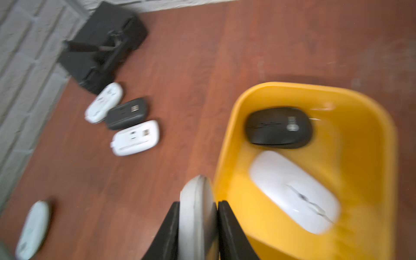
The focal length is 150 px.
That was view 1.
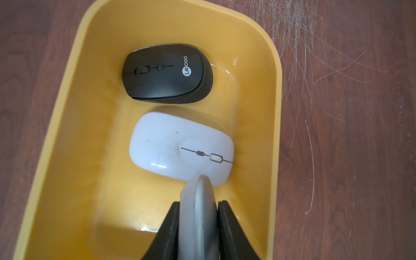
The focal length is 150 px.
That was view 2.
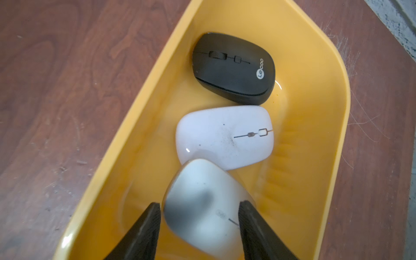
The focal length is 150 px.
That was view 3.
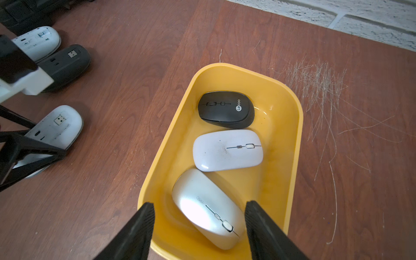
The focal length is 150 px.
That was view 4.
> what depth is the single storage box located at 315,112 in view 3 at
It's about 16.0 cm away.
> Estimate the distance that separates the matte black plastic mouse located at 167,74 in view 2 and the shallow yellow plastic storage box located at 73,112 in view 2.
approx 8.1 cm
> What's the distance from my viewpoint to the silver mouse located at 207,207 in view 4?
About 19.6 cm from the camera.
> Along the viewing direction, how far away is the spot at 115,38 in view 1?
It's 39.0 cm away.
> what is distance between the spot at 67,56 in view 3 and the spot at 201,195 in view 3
My estimate is 15.3 cm.
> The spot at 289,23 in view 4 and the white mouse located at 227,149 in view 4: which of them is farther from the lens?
The spot at 289,23 in view 4, it's more distant.
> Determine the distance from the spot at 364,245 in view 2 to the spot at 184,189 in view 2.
Estimated: 29.2 cm.
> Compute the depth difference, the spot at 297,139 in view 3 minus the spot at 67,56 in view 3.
Looks like 4.4 cm.
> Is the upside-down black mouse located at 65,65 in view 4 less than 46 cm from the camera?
yes
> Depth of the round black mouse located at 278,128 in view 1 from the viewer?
The camera is 21.7 cm from the round black mouse located at 278,128 in view 1.
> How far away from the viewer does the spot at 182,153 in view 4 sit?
It's 24.4 cm away.
